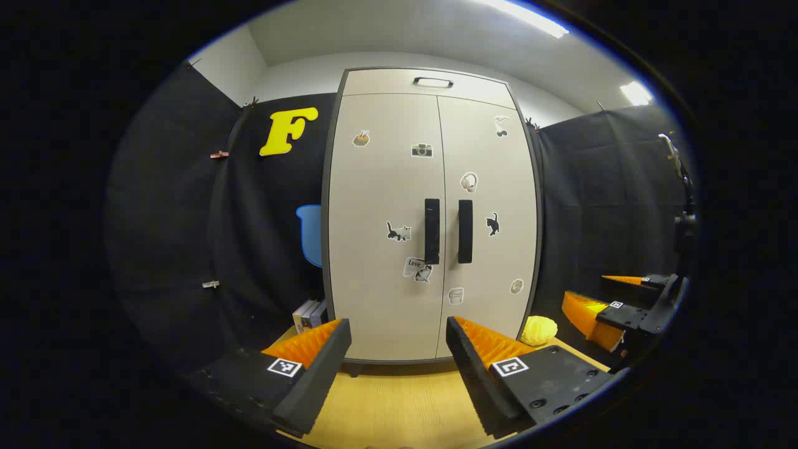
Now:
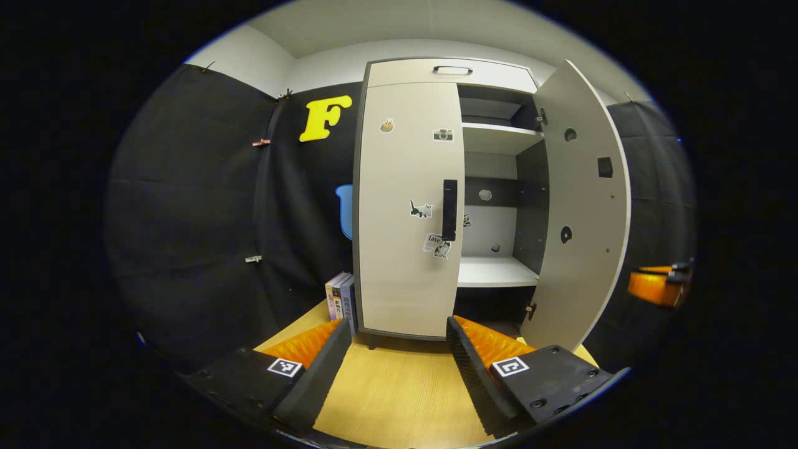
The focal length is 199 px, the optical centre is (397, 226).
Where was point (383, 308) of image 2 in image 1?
[362, 334]
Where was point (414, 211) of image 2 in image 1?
[391, 233]
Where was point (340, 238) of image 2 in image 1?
[302, 263]
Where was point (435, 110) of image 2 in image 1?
[414, 123]
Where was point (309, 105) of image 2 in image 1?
[273, 115]
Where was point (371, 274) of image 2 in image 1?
[345, 301]
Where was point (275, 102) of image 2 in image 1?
[240, 111]
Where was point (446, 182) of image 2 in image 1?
[427, 201]
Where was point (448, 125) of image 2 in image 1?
[427, 139]
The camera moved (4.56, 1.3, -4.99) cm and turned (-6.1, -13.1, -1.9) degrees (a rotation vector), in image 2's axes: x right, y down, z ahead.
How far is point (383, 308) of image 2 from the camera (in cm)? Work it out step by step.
Same point in image 1: (362, 334)
Lens distortion: too large to triangulate
Depth ≈ 51.7 cm
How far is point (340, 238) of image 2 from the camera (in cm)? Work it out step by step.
Same point in image 1: (302, 263)
Lens distortion: too large to triangulate
Depth ≈ 95.1 cm
